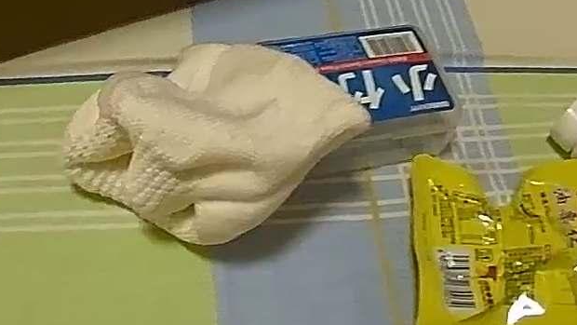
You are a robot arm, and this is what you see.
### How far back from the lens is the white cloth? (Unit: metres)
Roughly 0.225 metres from the viewpoint.

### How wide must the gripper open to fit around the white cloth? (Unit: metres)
My estimate is 0.083 metres.

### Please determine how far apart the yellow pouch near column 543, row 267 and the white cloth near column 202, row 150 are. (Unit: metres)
Just about 0.151 metres.

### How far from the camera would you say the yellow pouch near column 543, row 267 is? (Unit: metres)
The camera is 0.256 metres from the yellow pouch near column 543, row 267.

